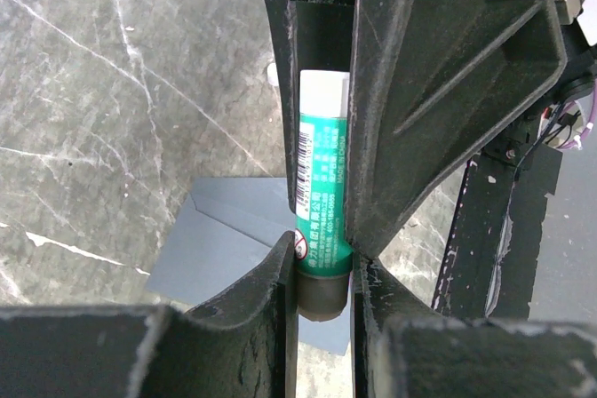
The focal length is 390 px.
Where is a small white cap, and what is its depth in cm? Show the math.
Position in the image: (323, 85)
Endpoints: (322, 116), (325, 71)
Apparent size = √((325 − 322)² + (116 − 71)²) = 45 px
Real size ≈ 1.2 cm
Depth = focal length × real size / apparent size = 390 × 1.2 / 45 = 10.4 cm
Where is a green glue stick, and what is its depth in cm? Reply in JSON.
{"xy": [322, 246], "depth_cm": 11.2}
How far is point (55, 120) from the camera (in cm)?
41.9
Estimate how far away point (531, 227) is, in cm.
48.7
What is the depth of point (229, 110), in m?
0.458
